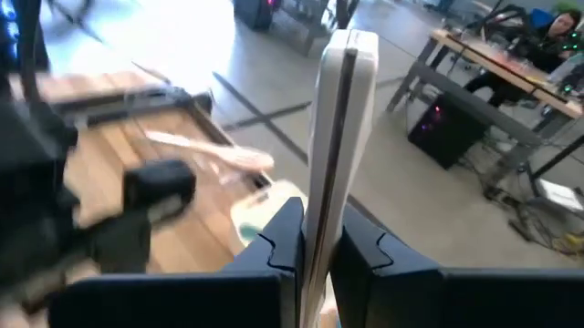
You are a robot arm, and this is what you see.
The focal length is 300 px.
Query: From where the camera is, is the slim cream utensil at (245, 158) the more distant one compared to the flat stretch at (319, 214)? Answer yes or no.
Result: Yes.
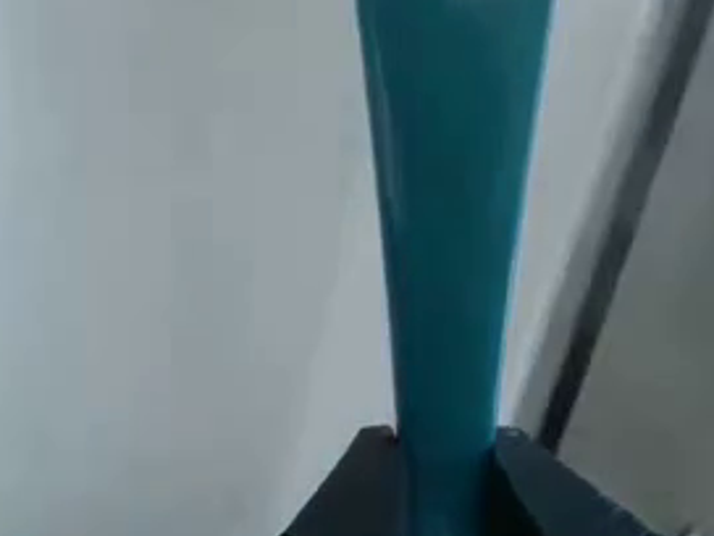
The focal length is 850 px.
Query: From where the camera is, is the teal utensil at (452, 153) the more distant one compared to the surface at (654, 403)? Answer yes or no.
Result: No.
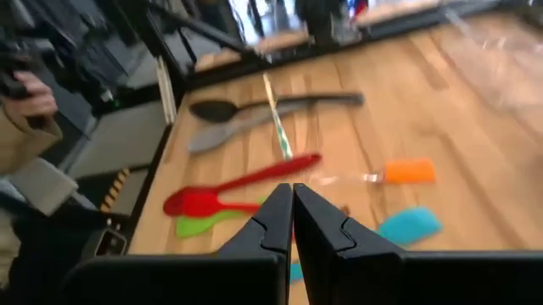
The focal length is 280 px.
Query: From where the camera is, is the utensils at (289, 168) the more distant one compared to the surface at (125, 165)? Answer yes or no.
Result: No.
